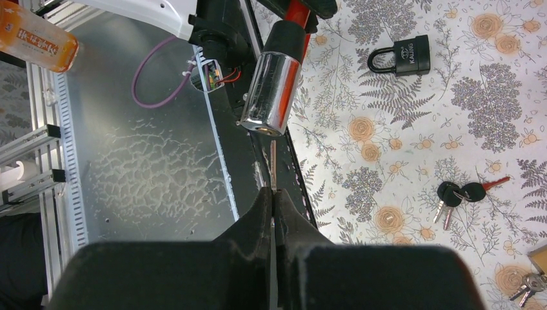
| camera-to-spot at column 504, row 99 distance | 39.7 centimetres |
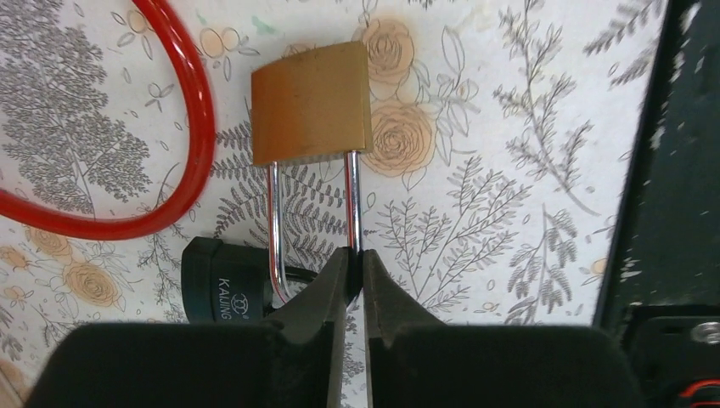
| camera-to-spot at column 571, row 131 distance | 17.2 centimetres |
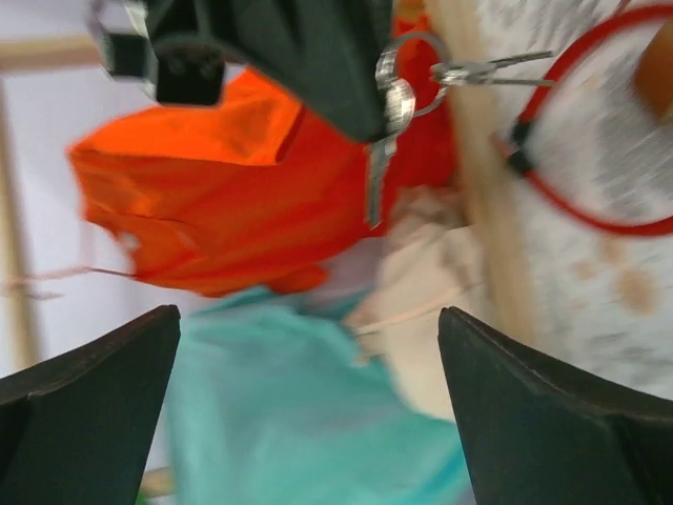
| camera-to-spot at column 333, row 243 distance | 66.0 centimetres |
